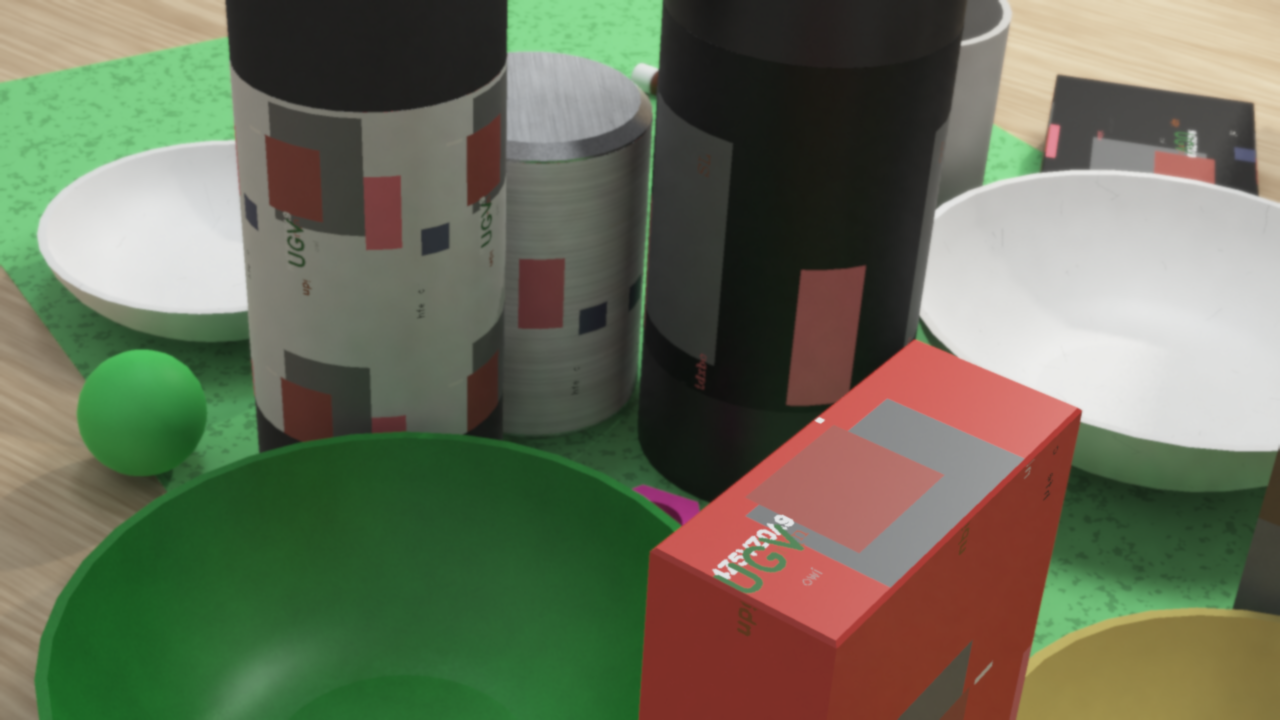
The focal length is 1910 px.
Estimate depth: the spot at (157, 670). No need to be exact.
Close to 20in.
Can you tell how far the ball seen at (141, 413) is from the camera? No need to be exact.
About 23in.
How far is the spot at (861, 143) from where the picture was taken? No need to be exact.
Somewhere near 21in.
The bowl seen at (1123, 316) vs the spot at (664, 430), which is nearer the lens?
The spot at (664, 430).
What is the distance between the camera and the spot at (503, 591)? No need to be exact.
It's about 21in away.
Could you check if the spot at (243, 363) is closer to the camera than 20in? True or false?
false
Depth-wise, which is further back, the spot at (811, 101) or the spot at (206, 349)?
The spot at (206, 349), it's more distant.
